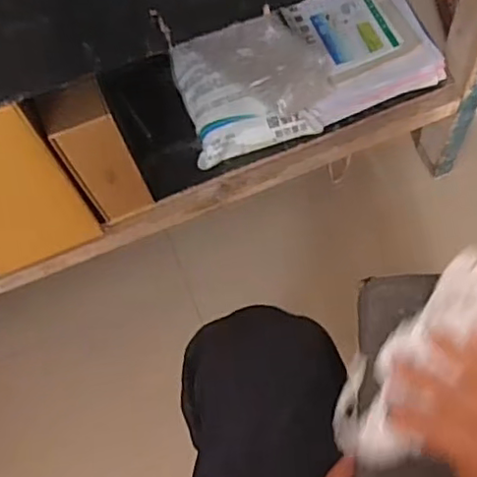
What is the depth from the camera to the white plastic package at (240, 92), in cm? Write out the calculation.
Opposite edges: (185, 109), (328, 60)
True size across the view ≈ 19.9 cm
Apparent size = √((328 − 185)² + (109 − 60)²) = 151 px
Focal length ≈ 620 px
Depth = focal length × true size / apparent size = 620 × 19.9 / 151 = 81.7 cm
